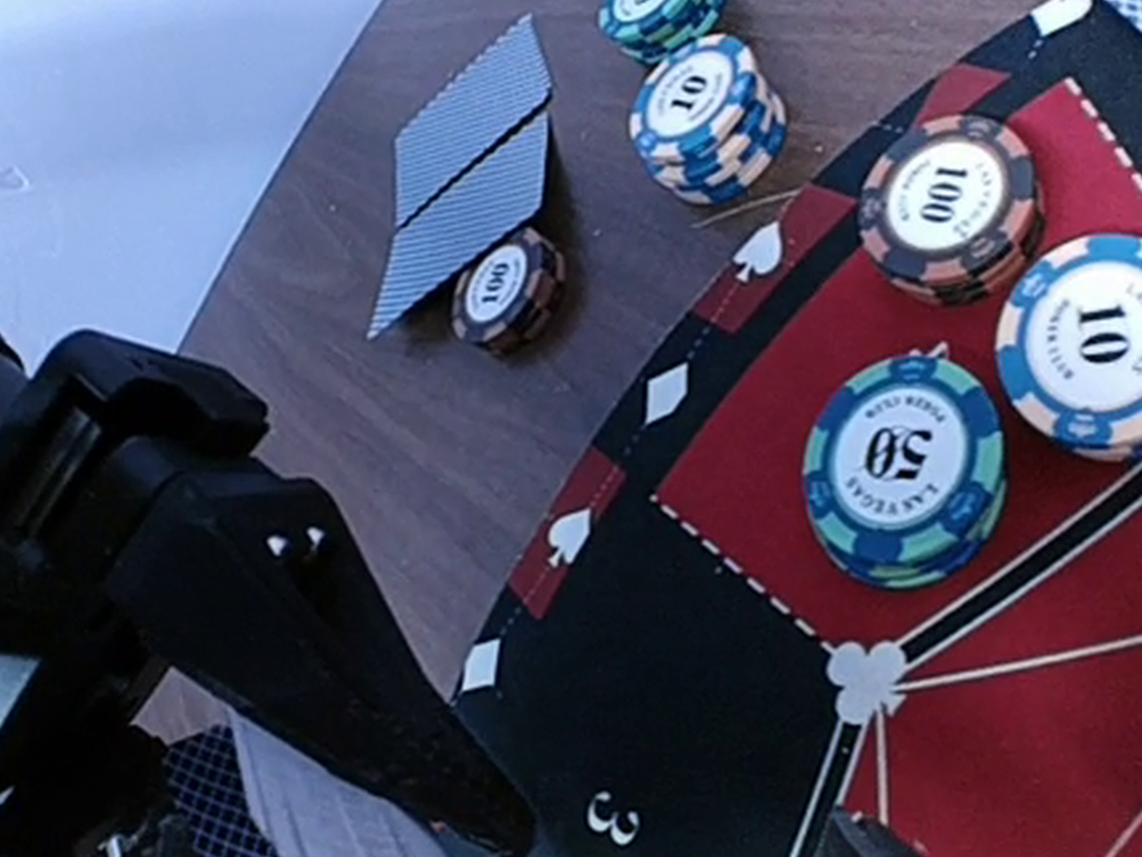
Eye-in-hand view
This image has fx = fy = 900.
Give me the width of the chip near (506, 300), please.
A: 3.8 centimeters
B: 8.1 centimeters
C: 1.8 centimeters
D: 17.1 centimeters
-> A
